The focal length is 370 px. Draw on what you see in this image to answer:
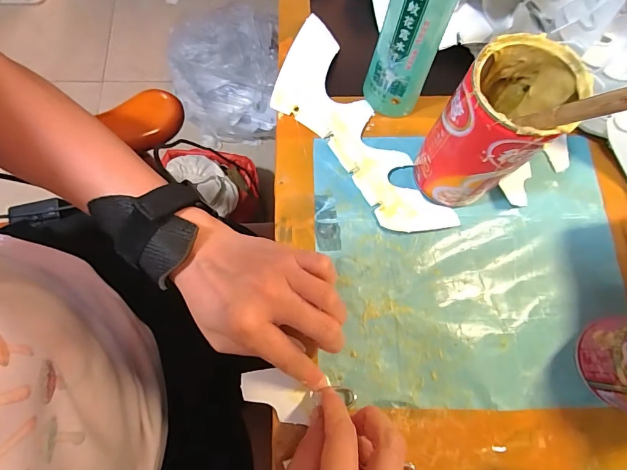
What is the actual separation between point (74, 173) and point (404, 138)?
0.261 meters

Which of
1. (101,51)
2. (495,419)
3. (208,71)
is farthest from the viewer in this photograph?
(101,51)

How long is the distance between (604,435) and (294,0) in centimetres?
46.6

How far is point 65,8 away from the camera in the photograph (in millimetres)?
1411

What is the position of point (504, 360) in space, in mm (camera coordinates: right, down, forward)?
(141, 93, 275)

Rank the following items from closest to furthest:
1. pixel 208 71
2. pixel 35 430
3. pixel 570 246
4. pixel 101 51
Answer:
pixel 35 430, pixel 570 246, pixel 208 71, pixel 101 51

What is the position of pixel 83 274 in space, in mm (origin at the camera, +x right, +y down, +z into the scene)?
(-238, 41, 386)

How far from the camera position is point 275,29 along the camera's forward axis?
1079 millimetres

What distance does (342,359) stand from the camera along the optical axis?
28.1 centimetres

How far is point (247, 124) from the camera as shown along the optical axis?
1.091m

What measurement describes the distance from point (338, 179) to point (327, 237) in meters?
0.051

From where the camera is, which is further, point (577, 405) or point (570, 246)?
point (570, 246)

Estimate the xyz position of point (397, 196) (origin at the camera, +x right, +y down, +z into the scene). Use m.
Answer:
(0.069, -0.032, 0.306)

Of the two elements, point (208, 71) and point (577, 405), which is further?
point (208, 71)

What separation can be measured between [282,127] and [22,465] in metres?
0.282

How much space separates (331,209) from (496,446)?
210mm

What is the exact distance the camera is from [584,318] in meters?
0.286

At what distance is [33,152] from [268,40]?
0.987 m

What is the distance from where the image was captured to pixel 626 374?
236mm

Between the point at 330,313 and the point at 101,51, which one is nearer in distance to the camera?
the point at 330,313

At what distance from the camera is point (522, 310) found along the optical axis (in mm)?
285

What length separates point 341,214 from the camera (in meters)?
0.308

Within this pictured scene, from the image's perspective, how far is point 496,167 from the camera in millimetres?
234
